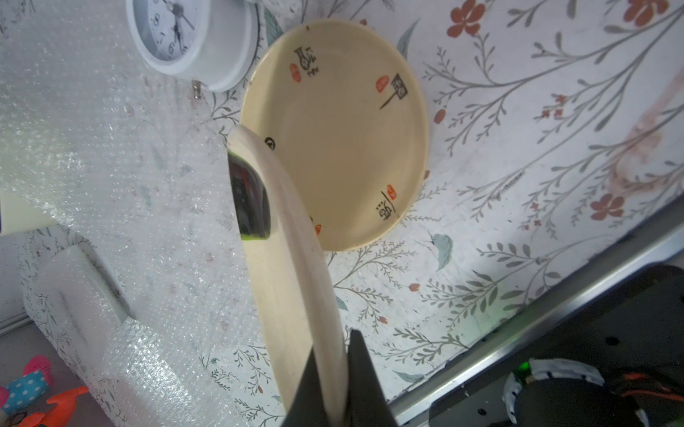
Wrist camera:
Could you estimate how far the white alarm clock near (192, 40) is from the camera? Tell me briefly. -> The white alarm clock near (192, 40) sits about 0.161 metres away.
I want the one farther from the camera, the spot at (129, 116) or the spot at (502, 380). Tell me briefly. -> The spot at (129, 116) is deeper.
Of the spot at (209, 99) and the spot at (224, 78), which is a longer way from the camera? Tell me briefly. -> The spot at (209, 99), by depth.
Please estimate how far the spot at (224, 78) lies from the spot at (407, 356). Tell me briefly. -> Approximately 0.268 metres.
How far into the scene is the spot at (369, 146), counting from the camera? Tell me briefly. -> The spot at (369, 146) sits about 0.177 metres away.
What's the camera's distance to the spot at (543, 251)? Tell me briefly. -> Its depth is about 0.152 metres.
